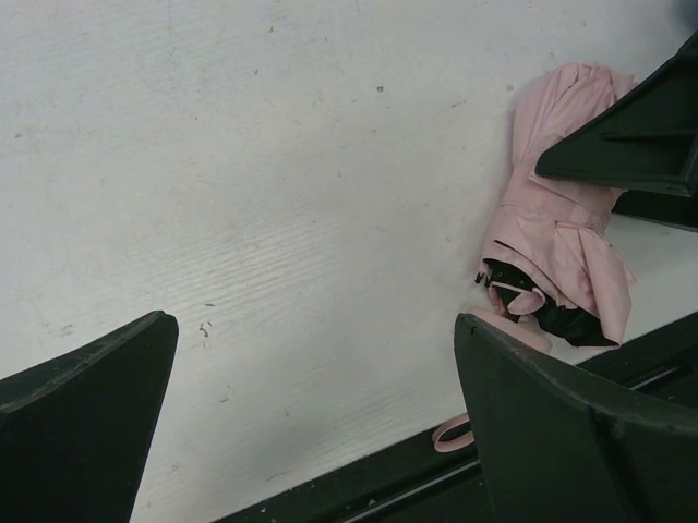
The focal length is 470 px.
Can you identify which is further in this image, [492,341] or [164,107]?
[164,107]

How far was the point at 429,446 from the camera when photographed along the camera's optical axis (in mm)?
295

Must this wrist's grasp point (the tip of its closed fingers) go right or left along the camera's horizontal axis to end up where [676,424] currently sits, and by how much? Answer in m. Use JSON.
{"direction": "right", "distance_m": 0.055}

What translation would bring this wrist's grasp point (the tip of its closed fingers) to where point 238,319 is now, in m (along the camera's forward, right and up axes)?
(0.144, -0.058, -0.018)

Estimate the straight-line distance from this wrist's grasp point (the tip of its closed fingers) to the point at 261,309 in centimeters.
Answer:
15.4

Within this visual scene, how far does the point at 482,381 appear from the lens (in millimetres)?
122

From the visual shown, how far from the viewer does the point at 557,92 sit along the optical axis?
0.298 meters

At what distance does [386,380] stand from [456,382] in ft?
0.149

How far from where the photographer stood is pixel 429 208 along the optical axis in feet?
1.050

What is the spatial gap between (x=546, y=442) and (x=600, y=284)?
0.207 meters

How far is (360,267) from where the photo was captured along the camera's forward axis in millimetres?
308

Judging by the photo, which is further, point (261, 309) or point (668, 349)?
point (668, 349)

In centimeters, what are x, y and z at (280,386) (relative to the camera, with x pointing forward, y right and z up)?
(29.0, -4.2, -7.7)

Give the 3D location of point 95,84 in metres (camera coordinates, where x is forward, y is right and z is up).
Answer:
(0.306, -0.169, 0.118)

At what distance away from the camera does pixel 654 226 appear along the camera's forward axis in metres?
0.338

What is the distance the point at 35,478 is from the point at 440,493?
261mm

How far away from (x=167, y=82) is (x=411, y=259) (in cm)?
20.2

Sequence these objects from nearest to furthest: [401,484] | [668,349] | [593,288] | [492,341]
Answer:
[492,341]
[593,288]
[401,484]
[668,349]

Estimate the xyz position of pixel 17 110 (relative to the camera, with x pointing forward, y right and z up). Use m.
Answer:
(0.297, -0.217, 0.099)

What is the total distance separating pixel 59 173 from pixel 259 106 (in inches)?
5.37

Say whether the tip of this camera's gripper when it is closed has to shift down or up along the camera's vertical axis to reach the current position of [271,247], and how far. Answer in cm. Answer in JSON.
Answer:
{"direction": "up", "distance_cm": 2.8}

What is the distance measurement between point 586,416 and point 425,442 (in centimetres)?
24.0

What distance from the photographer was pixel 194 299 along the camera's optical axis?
0.292 meters

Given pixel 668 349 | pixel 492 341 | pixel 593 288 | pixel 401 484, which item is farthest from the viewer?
pixel 668 349

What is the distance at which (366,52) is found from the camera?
0.333m

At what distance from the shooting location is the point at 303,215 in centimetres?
30.9

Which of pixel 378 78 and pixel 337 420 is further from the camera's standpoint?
pixel 378 78
